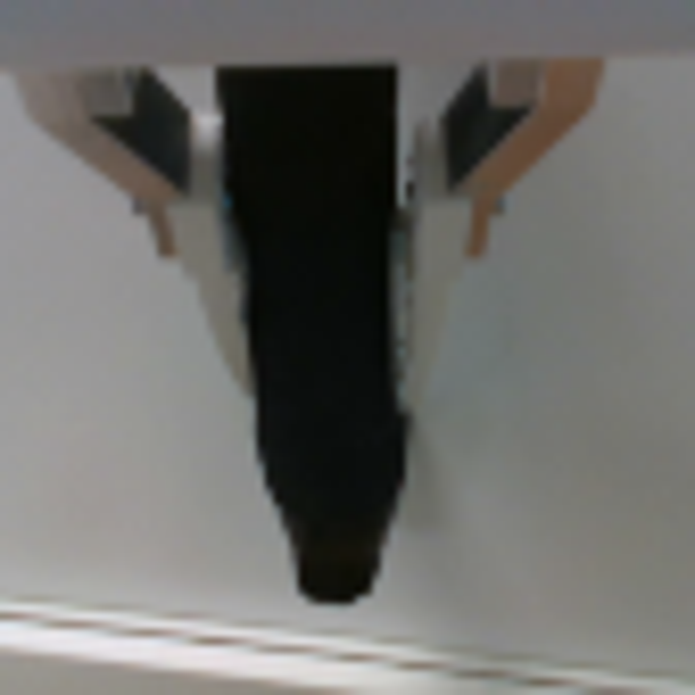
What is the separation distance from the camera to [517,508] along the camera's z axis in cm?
36.6

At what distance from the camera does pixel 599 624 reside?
392 mm

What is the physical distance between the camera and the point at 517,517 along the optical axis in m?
0.369

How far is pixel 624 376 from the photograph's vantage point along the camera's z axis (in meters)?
0.337

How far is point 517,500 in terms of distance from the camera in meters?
0.364

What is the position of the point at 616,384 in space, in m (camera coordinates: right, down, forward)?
(0.101, 0.014, 0.338)

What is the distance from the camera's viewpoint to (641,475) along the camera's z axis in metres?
0.356

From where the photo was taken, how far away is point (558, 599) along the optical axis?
1.272 ft

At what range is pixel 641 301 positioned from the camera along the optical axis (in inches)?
12.74

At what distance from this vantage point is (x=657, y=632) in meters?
0.393
